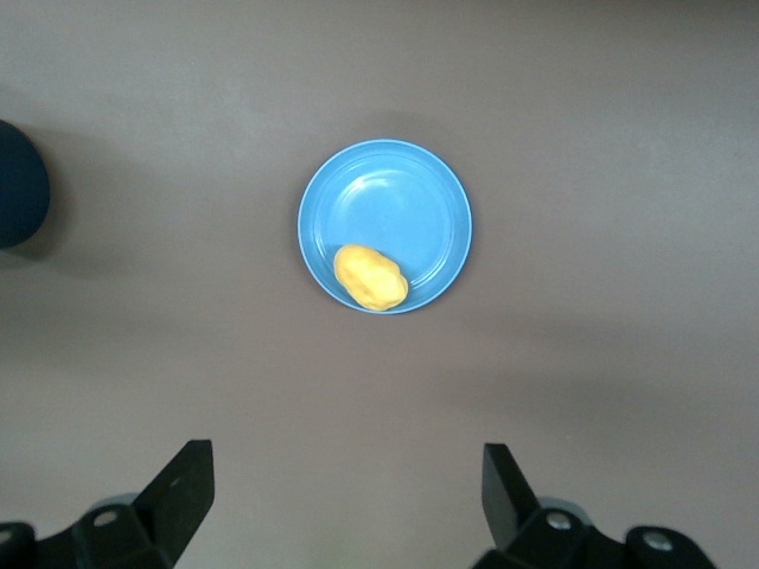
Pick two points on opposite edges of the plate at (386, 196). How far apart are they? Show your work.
Physical span ~ 20.0 cm
Opposite edges: (298, 227), (471, 227)
Span in pixels = 471 - 298 = 173 px
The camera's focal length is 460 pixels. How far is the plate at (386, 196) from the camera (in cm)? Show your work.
Depth = focal length * physical span / span in pixels = 460 * 20.0 / 173 = 53.2 cm
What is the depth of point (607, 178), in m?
0.53
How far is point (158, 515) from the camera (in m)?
0.11
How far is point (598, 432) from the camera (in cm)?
57.7
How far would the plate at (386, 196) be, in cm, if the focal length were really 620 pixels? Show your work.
Depth = focal length * physical span / span in pixels = 620 * 20.0 / 173 = 71.7 cm
